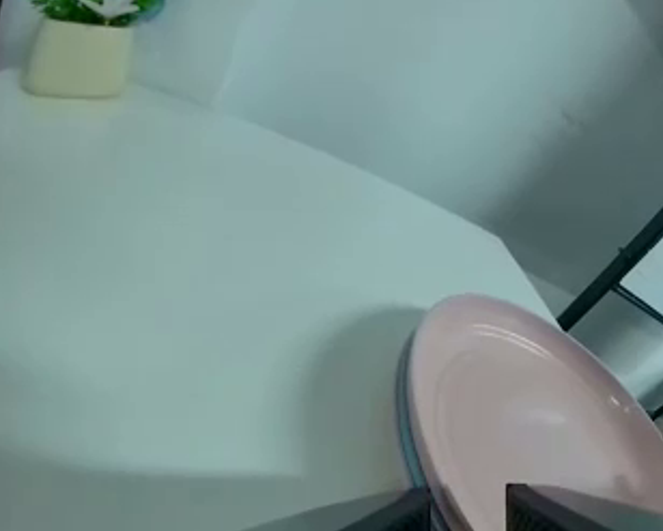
| closer: the spot at pixel (429, 84) or the pink plate at (519, 428) | pink plate at (519, 428) |
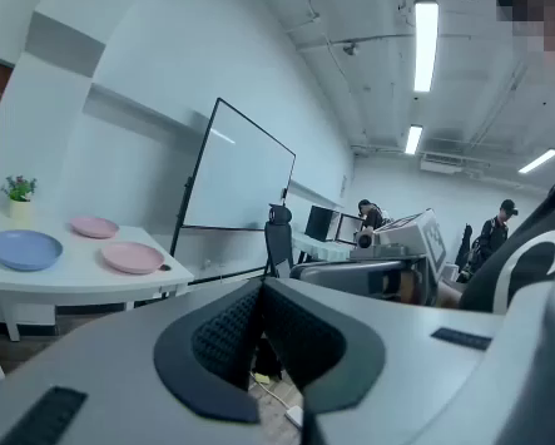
| closer: the spot at pixel (222, 243) or the spot at pixel (216, 119) | spot at pixel (216, 119) |
